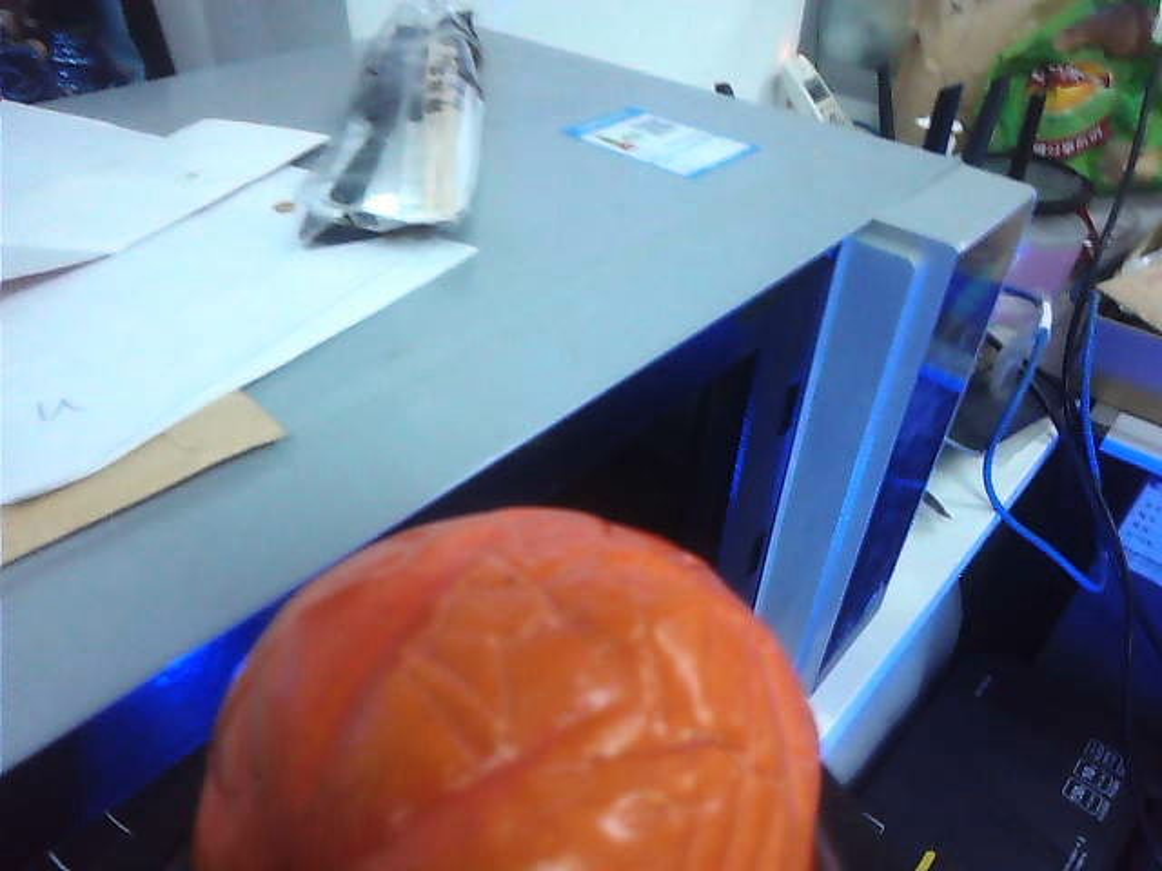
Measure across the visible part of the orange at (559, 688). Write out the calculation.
Physical size ≈ 6.2 cm
Edges: (231, 688), (803, 688)
Size in the image = 803 − 231 = 572 px
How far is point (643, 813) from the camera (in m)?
0.068
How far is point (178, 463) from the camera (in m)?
0.158
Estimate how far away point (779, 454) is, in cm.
32.2
